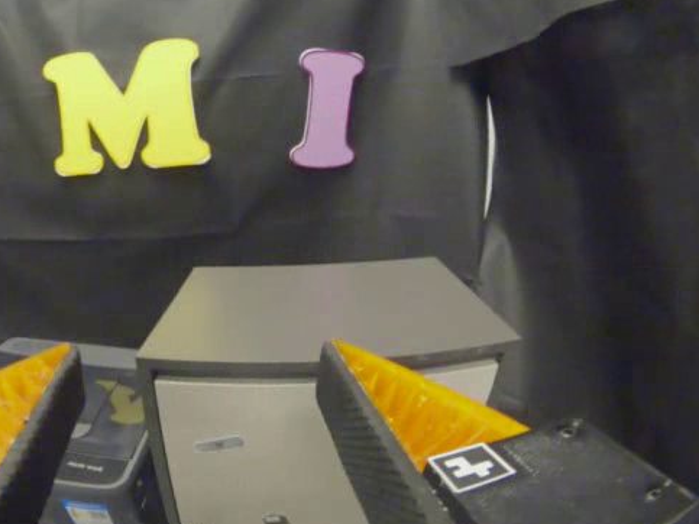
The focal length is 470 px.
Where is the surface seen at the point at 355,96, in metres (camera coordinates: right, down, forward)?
(0.024, -0.378, 0.894)

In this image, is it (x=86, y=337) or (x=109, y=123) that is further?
(x=86, y=337)

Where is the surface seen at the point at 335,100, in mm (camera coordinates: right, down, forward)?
(-18, -363, 880)

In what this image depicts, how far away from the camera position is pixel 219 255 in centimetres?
93.5

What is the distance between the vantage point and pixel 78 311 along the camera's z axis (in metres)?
0.898

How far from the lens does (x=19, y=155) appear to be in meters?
0.763

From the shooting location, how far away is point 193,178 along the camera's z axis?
86.5 centimetres

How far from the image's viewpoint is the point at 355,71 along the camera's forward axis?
87.1 cm

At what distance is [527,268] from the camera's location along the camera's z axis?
2.987ft

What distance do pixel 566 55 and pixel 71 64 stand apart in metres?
0.931

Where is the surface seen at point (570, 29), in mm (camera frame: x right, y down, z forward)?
(390, -376, 594)

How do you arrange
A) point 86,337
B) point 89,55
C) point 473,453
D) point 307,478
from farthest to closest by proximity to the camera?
1. point 86,337
2. point 89,55
3. point 307,478
4. point 473,453

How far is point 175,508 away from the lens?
1.270 ft

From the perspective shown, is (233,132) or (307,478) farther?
(233,132)

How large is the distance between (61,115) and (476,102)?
0.858 meters

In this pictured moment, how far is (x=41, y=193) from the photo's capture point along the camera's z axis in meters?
0.799

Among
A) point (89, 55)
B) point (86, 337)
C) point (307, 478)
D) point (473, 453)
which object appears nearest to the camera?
point (473, 453)

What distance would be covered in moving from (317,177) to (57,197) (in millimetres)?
545

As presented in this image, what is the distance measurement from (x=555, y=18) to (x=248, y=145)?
2.091 ft

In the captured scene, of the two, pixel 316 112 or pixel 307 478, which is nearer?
pixel 307 478

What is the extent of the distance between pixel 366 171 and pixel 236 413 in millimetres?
700

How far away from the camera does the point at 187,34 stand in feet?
2.490

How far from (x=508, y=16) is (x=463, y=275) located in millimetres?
593
